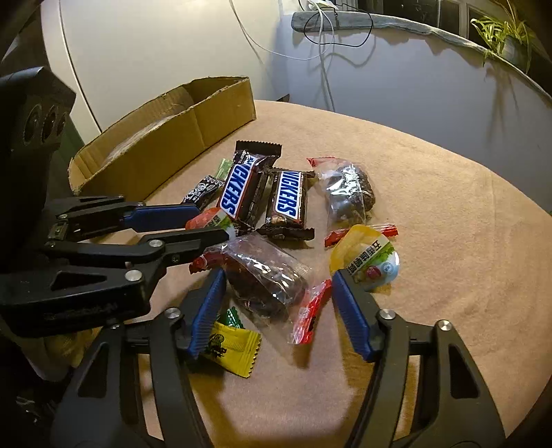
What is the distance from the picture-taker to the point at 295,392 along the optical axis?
87 millimetres

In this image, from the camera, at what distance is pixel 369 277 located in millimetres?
114

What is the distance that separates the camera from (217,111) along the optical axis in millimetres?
225

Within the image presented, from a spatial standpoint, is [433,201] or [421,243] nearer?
[421,243]

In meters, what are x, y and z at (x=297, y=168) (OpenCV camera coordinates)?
(0.020, -0.047, 0.200)

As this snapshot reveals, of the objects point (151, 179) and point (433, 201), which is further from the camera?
point (151, 179)

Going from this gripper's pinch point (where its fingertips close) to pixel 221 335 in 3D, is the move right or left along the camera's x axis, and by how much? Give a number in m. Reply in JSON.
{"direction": "left", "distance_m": 0.031}

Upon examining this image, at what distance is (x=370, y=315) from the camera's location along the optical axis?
71 millimetres

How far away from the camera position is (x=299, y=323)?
9.6cm

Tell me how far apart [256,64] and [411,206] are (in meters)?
0.603

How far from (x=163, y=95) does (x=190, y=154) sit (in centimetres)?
19.1

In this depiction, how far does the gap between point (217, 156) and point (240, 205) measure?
111 millimetres

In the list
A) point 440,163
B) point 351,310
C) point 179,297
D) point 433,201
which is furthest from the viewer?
point 440,163

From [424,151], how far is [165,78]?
0.481m

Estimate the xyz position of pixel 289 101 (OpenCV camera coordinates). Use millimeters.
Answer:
(50, -450, 738)

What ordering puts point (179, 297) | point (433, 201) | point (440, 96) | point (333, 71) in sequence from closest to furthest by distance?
point (179, 297) < point (433, 201) < point (440, 96) < point (333, 71)

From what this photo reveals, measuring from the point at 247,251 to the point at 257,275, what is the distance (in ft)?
0.058

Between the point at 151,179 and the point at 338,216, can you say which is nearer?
the point at 338,216

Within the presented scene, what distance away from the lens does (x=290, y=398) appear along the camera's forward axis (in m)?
0.084

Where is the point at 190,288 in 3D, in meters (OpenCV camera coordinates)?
(-0.060, 0.050, 0.133)

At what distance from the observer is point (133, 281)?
0.211 feet

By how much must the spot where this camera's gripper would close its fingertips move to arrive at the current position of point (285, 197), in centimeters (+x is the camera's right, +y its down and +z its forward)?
(0.5, -5.1, 2.2)

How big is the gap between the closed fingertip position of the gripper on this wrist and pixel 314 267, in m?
0.025

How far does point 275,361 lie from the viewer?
0.328 feet

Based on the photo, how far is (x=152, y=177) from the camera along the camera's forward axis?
0.647 ft

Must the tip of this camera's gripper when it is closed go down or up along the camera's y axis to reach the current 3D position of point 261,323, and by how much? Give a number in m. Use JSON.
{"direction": "down", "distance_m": 0.027}

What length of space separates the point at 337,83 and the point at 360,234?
2.144 ft
